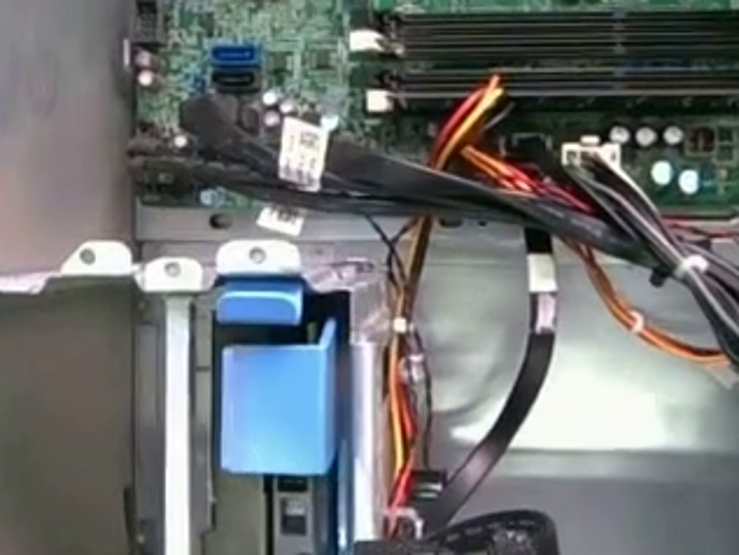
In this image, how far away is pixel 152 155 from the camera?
300mm

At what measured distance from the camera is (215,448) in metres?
0.198

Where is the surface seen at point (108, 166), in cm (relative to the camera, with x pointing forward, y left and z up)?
(31.3, 8.8, 3.8)

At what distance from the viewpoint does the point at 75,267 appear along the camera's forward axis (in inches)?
7.57

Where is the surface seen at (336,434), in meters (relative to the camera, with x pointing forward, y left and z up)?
(0.202, 0.007, -0.033)

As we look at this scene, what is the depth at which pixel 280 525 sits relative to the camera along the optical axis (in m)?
0.198

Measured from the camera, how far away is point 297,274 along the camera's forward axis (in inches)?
7.43

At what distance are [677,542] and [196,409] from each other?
0.711 ft

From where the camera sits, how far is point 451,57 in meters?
0.315

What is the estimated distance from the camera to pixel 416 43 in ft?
1.032

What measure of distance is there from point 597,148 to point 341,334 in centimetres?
13.4

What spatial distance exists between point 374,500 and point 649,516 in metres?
0.172

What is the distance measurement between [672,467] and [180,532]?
20.7cm

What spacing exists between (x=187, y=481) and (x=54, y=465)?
0.099 m

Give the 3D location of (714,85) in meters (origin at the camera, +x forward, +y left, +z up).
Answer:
(0.306, -0.116, 0.065)

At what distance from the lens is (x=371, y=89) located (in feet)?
1.011

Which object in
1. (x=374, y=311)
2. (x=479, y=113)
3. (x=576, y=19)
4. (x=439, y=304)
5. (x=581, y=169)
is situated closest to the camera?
(x=374, y=311)

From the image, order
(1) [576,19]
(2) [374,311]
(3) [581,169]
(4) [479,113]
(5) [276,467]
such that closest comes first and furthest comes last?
(5) [276,467], (2) [374,311], (4) [479,113], (3) [581,169], (1) [576,19]

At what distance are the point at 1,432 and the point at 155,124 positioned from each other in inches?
5.12

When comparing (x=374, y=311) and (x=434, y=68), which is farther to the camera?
(x=434, y=68)

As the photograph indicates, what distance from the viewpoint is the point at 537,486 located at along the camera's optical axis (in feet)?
1.126

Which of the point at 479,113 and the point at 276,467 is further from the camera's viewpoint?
the point at 479,113

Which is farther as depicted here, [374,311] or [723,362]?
[723,362]
